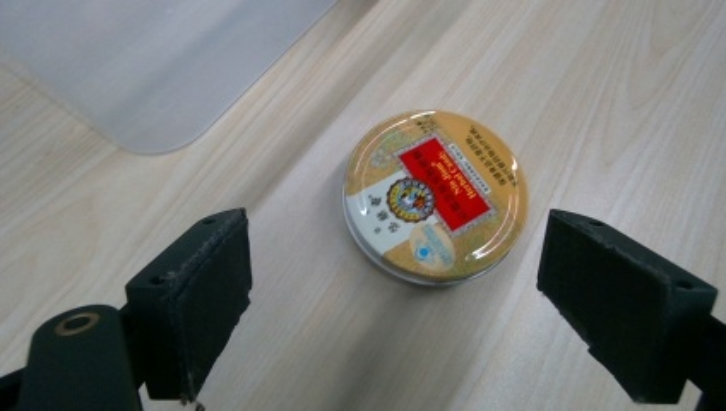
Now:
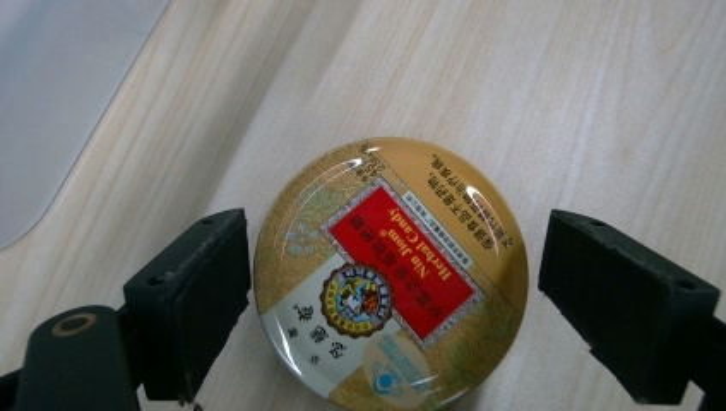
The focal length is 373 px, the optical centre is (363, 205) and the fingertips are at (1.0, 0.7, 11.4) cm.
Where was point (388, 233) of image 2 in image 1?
[437, 164]
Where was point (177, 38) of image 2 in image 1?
[308, 50]
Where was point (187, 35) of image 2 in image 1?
[315, 49]
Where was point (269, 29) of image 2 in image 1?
[374, 49]
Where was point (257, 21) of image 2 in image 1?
[367, 42]
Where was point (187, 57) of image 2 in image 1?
[312, 62]
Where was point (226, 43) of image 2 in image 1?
[341, 56]
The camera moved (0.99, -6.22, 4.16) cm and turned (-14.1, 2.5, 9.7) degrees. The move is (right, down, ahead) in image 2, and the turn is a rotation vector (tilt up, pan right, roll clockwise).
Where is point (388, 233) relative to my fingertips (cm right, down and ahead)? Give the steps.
In image 1: (437, 164)
Lens distortion: small
With the camera's turn undone = (437, 164) rotated by (14.1, -2.5, -9.7) degrees = (408, 56)
Parallax in y = 56 - 233 = -177 px
Pixels from centre = 56 - 205 = -149 px
Depth = (focal length · move down - pixels from centre · move ahead) / parallax = (373 · (-6.22) - (-149) · 4.16) / (-177) = (-2320.06 - (-619.84)) / (-177) = -1700.22 / (-177) = 9.6 cm
Right of the camera = (x - centre x) · depth / focal length = (388 - 363) · 9.6 / 373 = 0.6 cm
Down from the camera = (y - centre y) · depth / focal length = (233 - 205) · 9.6 / 373 = 0.7 cm
From the fingertips = (right, down, depth) - fingertips = (0.6, 0.7, 9.6) - (1.0, 0.7, 11.4) = (-0.4, 0.0, -1.8) cm
Is that point where the fingertips would close? yes
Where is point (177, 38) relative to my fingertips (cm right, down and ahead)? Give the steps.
In image 1: (308, 50)
Lens distortion: small
With the camera's turn undone = (308, 50) rotated by (14.1, -2.5, -9.7) degrees = (244, -59)
Parallax in y = -59 - 38 = -97 px
Pixels from centre = -59 - 205 = -264 px
Depth = (focal length · move down - pixels from centre · move ahead) / parallax = (373 · (-6.22) - (-264) · 4.16) / (-97) = (-2320.06 - (-1098.24)) / (-97) = -1221.82 / (-97) = 12.6 cm
Right of the camera = (x - centre x) · depth / focal length = (177 - 363) · 12.6 / 373 = -6.3 cm
Down from the camera = (y - centre y) · depth / focal length = (38 - 205) · 12.6 / 373 = -5.6 cm
From the fingertips = (right, down, depth) - fingertips = (-6.3, -5.6, 12.6) - (1.0, 0.7, 11.4) = (-7.3, -6.3, 1.2) cm
Is that point where the fingertips would close? no
